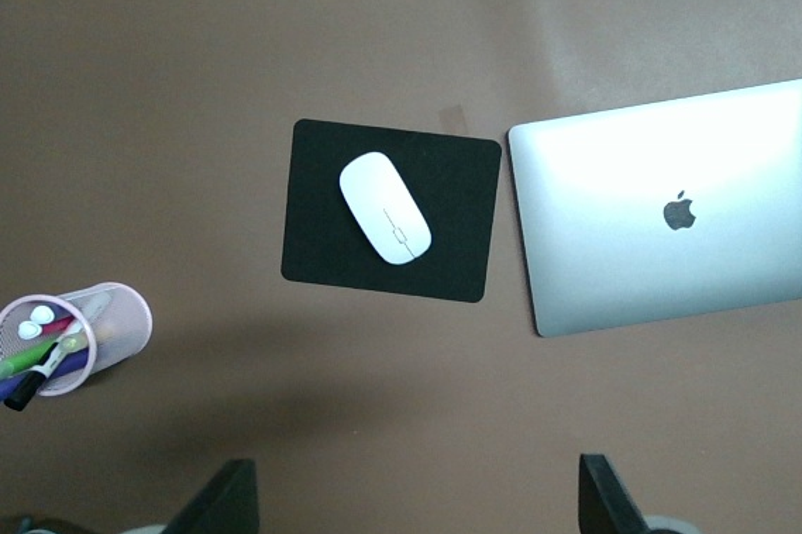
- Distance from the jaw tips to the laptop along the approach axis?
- About 37.2 centimetres, forward only.
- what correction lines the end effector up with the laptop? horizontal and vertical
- The move is 22.6 centimetres right and 8.3 centimetres up.
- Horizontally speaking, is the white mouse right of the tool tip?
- Nope
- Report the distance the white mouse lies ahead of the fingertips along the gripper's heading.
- That'd be 36.4 centimetres.
